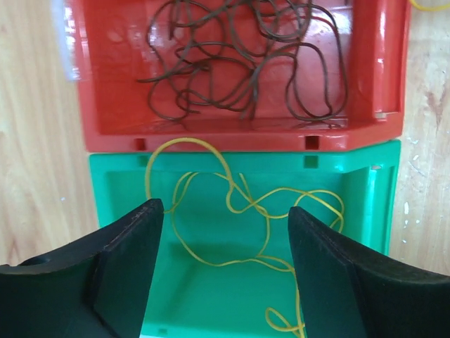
[request] Which sideways direction, as seen in the image, moves the gripper away from the green plastic bin near (209,302)?
[reply] right
[request] In comparison with the green plastic bin near (209,302), is the red plastic bin near (112,91) positioned left or right in the photo?
[reply] left
[request] Moving the red plastic bin near (112,91) toward the green plastic bin near (209,302): up or down, as seen in the picture?
[reply] down
[request] Assess: does a 48 mm forward motion of the gripper take the fingertips past the red plastic bin near (112,91)? Reply YES or NO.
[reply] NO
